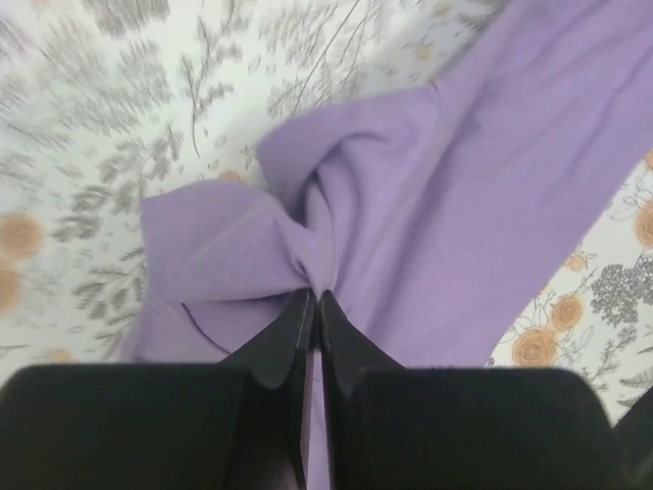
Depth estimate for the point at (331, 91), please.
Options: 0.832 m | 0.479 m | 0.159 m | 0.276 m
Answer: 0.276 m
Is the point at (414, 326) more in the foreground than the point at (640, 271)?
Options: No | Yes
Answer: Yes
What is the depth value of the point at (523, 88)?
Options: 0.576 m | 0.277 m
Answer: 0.277 m
In three-dimensional space, how far apart are the point at (367, 48) and the point at (640, 271)?
Options: 0.070 m | 0.143 m | 0.291 m
Answer: 0.291 m
camera distance: the point at (124, 31) less than the point at (330, 298)?
Options: Yes | No
Answer: No
